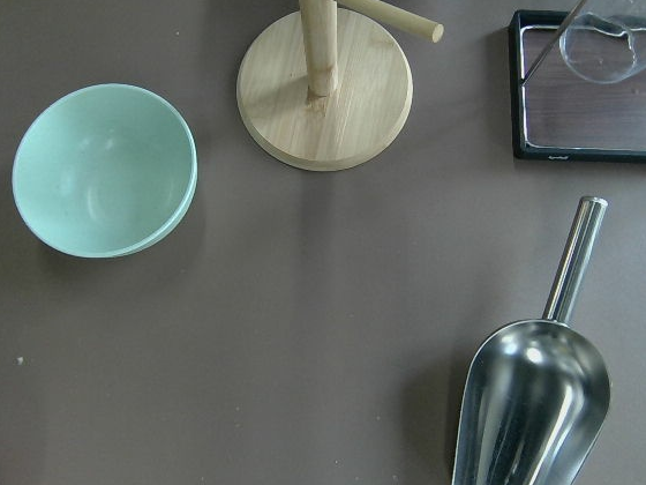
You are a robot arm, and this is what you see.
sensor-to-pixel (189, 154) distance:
39 centimetres
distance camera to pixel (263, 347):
41 centimetres
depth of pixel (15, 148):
46 centimetres
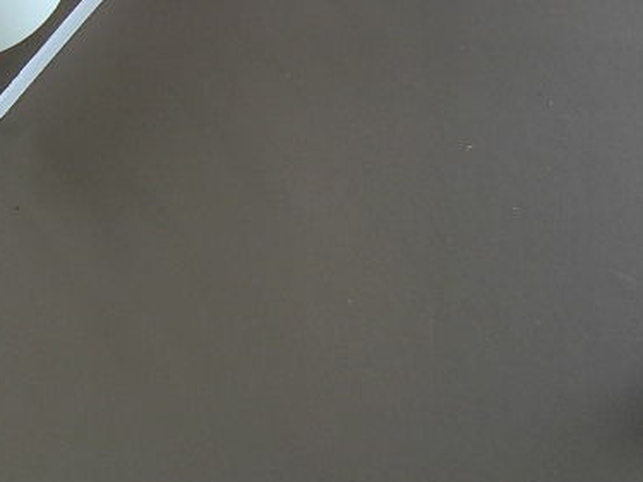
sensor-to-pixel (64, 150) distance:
34 centimetres
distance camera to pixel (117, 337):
34 centimetres
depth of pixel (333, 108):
36 centimetres
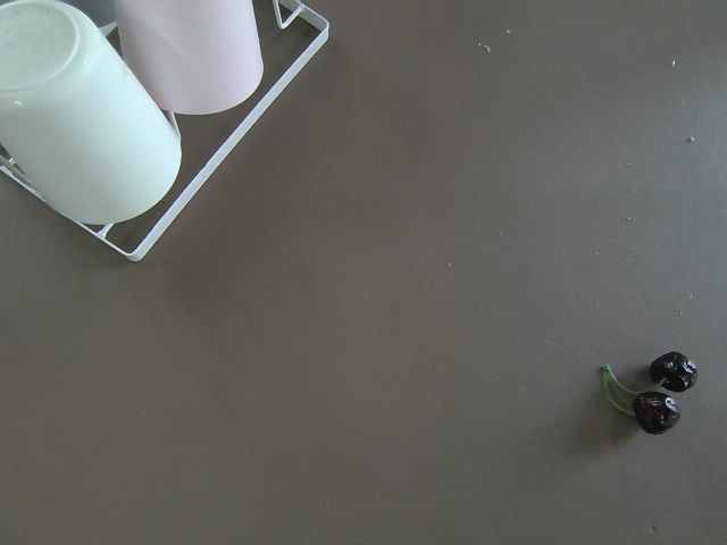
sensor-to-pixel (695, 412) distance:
38 centimetres
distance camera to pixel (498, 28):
43 centimetres
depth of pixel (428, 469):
34 centimetres
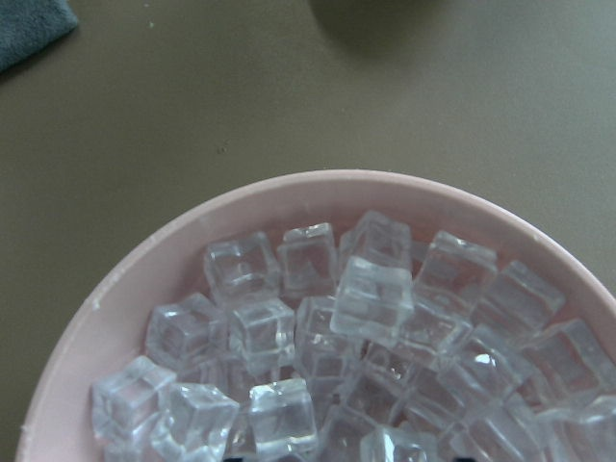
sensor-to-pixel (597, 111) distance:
25 centimetres
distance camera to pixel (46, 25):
25 centimetres
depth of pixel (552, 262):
16 centimetres
